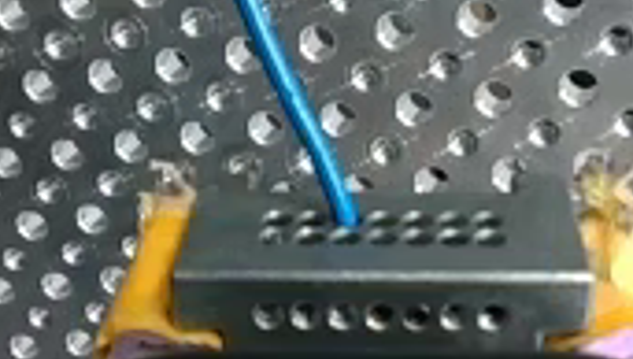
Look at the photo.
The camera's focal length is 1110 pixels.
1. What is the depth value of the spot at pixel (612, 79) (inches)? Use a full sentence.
The spot at pixel (612, 79) lies at roughly 10.9 in from the camera.
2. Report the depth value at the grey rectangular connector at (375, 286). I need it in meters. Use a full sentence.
The distance from the camera to the grey rectangular connector at (375, 286) is 0.110 m.
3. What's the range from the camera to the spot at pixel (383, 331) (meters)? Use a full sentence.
Looking through the camera, the spot at pixel (383, 331) is about 0.112 m away.
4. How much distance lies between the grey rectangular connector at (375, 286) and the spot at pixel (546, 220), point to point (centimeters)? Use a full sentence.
A straight line from the grey rectangular connector at (375, 286) to the spot at pixel (546, 220) would be 2.1 cm long.
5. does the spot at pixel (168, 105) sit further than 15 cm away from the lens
yes
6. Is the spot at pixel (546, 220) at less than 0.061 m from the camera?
no
